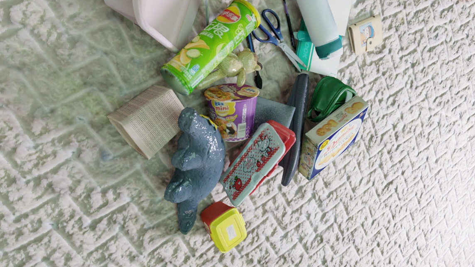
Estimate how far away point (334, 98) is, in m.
0.92
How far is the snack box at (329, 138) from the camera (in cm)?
96.1
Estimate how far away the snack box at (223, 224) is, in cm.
85.2
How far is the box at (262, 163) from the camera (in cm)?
80.6
